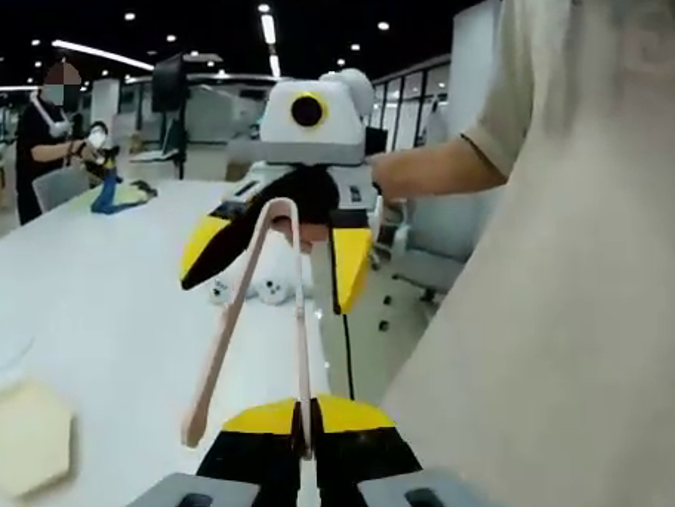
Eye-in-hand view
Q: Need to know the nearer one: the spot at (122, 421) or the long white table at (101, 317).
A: the spot at (122, 421)
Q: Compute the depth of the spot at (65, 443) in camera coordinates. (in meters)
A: 0.228 m
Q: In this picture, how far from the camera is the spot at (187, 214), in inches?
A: 45.0 in
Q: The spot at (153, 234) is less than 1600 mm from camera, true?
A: yes
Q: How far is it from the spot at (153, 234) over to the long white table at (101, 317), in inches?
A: 18.7 in
